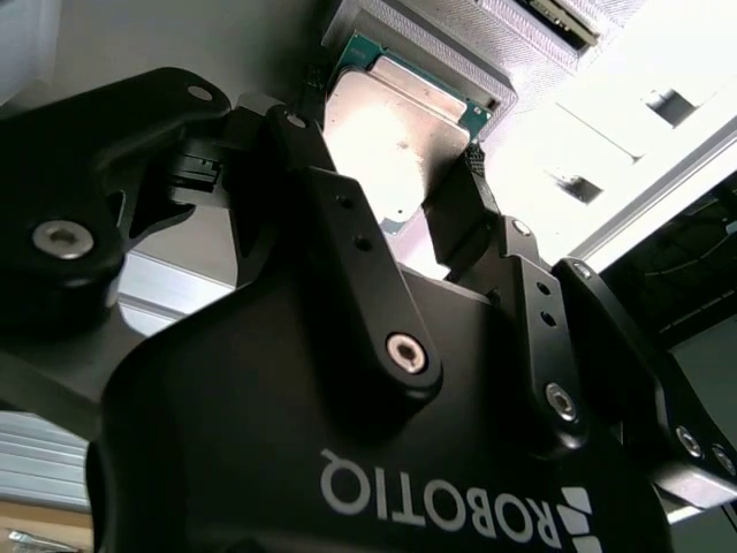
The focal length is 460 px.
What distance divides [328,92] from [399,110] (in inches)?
0.86

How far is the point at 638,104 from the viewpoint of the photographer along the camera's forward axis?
15.3cm

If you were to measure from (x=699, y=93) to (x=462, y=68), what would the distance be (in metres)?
0.088

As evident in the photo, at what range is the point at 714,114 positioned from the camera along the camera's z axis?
0.498 feet

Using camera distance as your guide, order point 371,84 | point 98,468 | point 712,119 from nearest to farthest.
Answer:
point 98,468 < point 371,84 < point 712,119

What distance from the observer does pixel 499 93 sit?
12.6 cm

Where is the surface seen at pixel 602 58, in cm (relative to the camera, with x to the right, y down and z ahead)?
(7.5, -6.9, 14.4)

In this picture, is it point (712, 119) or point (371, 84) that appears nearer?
point (371, 84)

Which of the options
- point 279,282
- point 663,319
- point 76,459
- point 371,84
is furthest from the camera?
point 663,319

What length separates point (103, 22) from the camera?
13.6 cm

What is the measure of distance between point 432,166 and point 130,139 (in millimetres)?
98

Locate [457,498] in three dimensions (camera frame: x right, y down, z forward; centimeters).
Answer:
(1.3, 3.3, 6.6)

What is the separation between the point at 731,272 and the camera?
4.171 ft

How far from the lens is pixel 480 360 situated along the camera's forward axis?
8.8 centimetres

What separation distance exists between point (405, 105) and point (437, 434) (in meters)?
0.101

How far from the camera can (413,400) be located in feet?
0.219

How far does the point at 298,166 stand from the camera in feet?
0.322

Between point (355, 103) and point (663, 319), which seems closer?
point (355, 103)

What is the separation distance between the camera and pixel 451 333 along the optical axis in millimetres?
90

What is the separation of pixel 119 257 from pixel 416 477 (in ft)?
0.175

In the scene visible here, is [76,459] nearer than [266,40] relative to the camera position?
No

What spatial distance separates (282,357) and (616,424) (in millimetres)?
75

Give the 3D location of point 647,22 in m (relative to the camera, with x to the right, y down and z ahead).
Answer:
(0.085, -0.076, 0.136)
